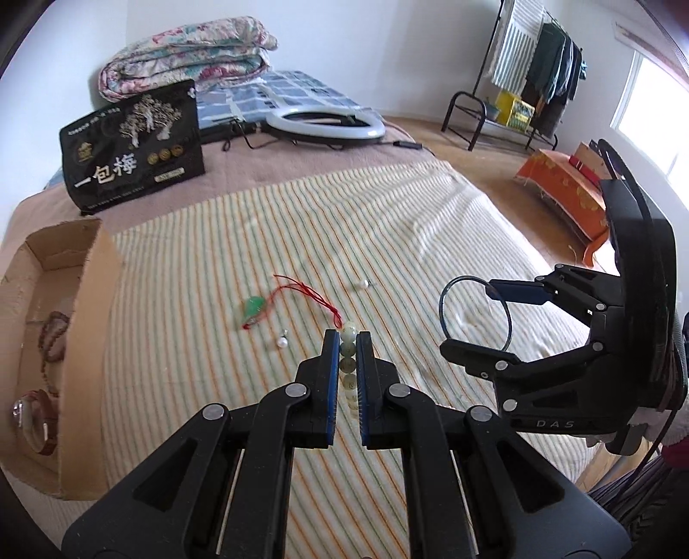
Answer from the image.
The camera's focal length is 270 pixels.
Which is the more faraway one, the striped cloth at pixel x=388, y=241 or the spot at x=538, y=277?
The striped cloth at pixel x=388, y=241 lies farther out.
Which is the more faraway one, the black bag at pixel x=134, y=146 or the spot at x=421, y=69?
The spot at x=421, y=69 lies farther out.
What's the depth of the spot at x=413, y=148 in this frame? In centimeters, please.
The camera is 51.9 centimeters from the spot at x=413, y=148.
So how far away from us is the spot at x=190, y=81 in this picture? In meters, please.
0.252 meters or so.
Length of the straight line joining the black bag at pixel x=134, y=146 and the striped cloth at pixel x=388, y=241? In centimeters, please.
I get 38.3 centimeters.
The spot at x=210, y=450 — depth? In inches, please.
2.0 inches, roughly.
